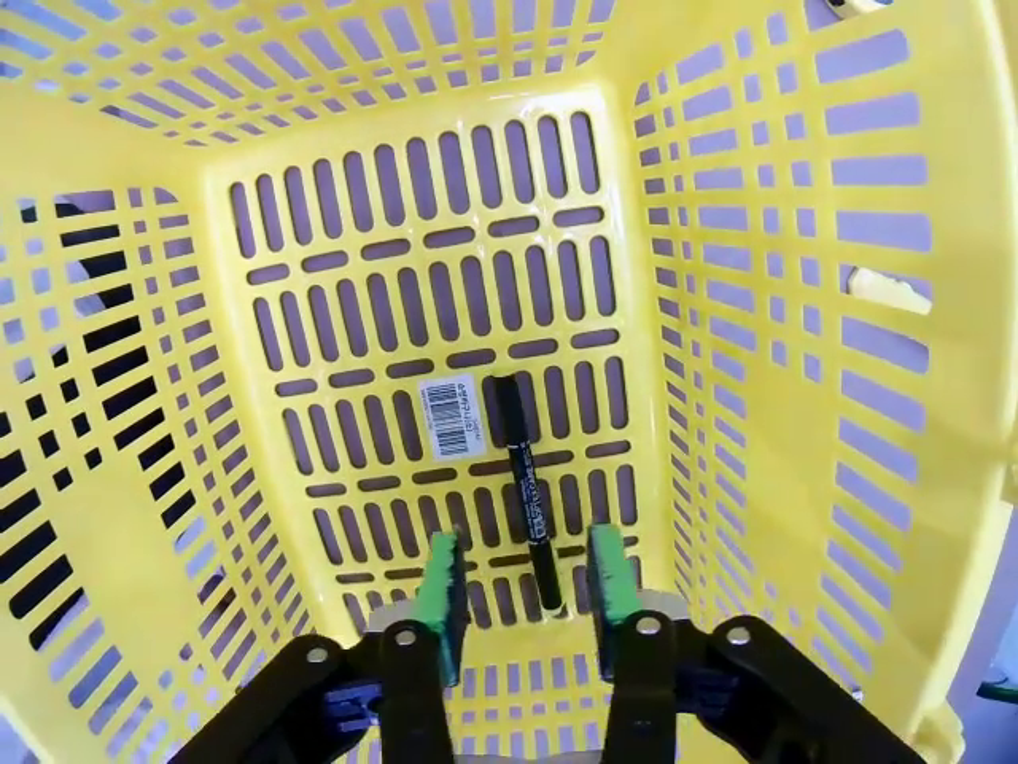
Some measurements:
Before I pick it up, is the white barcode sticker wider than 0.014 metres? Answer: yep
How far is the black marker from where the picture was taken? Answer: 0.260 metres
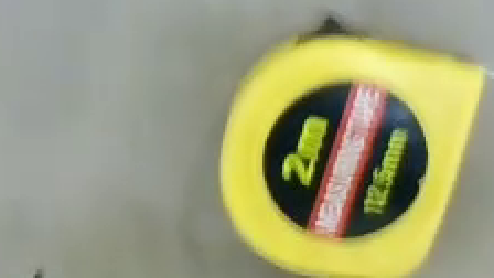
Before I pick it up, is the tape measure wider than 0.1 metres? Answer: nope
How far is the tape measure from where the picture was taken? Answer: 0.187 metres
